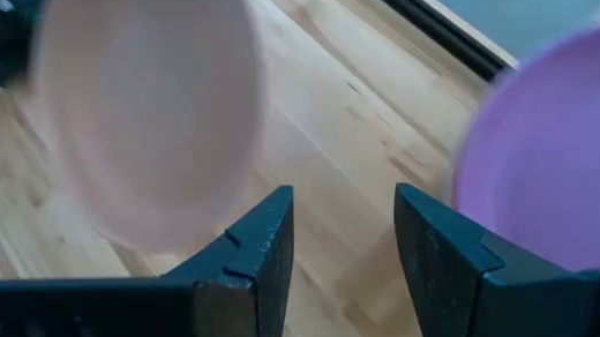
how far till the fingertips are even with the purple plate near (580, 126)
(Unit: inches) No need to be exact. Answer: It's 3 in.
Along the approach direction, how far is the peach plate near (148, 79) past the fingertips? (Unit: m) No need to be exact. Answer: 0.14 m more.
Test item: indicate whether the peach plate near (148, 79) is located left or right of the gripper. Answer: My answer: left.
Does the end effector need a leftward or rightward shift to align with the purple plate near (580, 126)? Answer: That's right.
